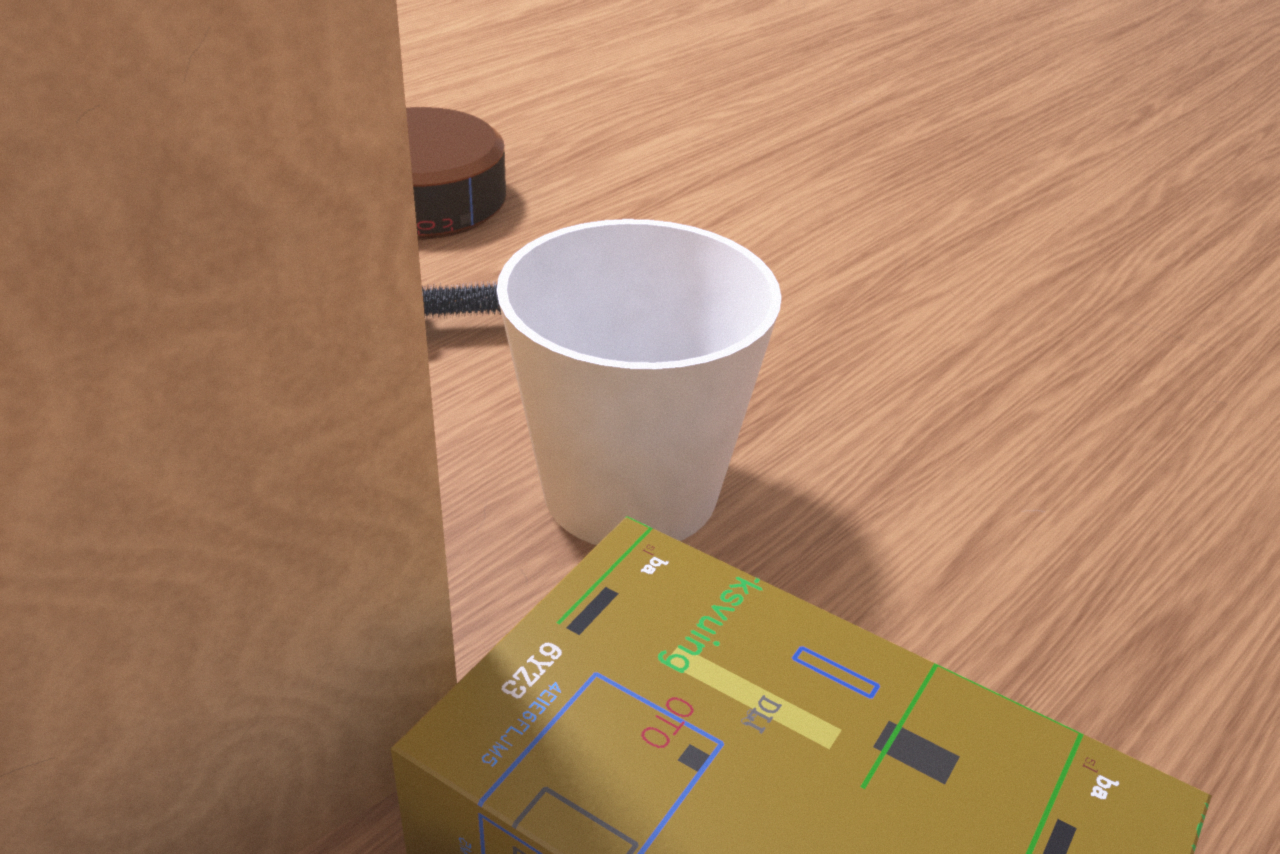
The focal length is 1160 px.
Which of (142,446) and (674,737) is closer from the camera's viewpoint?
(142,446)

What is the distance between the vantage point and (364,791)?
12.31 inches

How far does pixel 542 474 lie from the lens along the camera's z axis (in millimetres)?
400

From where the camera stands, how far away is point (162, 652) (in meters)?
0.242

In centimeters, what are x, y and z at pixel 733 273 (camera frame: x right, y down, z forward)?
(3.2, -5.3, 39.8)

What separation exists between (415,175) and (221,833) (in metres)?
0.338

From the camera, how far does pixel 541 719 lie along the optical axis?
27.2cm

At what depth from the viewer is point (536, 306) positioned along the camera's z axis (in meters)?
0.398

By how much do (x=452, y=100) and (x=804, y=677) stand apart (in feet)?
1.674

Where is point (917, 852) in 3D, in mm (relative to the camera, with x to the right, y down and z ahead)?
(59, 91, 249)

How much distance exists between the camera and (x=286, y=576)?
25.4cm

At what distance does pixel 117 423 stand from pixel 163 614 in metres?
0.048

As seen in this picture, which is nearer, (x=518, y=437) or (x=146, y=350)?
(x=146, y=350)

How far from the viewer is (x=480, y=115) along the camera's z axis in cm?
68.3

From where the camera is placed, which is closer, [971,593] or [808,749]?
[808,749]

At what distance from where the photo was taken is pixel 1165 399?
0.484m

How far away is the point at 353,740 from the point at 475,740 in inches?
1.91
